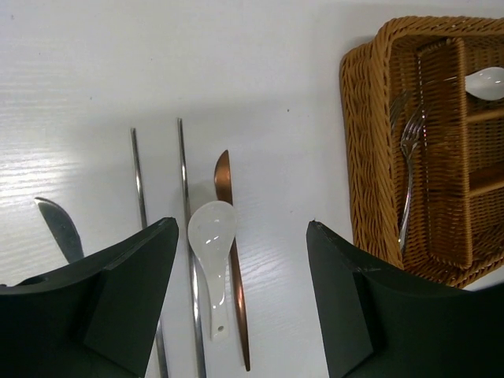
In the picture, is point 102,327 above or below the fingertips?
Below.
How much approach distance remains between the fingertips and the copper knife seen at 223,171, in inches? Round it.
About 4 inches.
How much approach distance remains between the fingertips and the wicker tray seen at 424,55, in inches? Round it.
About 10 inches.
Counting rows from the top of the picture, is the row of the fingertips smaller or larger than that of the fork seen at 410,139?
Larger.
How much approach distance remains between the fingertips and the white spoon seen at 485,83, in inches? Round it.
About 11 inches.
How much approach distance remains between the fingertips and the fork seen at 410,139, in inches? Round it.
About 8 inches.
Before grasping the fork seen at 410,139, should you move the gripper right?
yep
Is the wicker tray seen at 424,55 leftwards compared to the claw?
nope
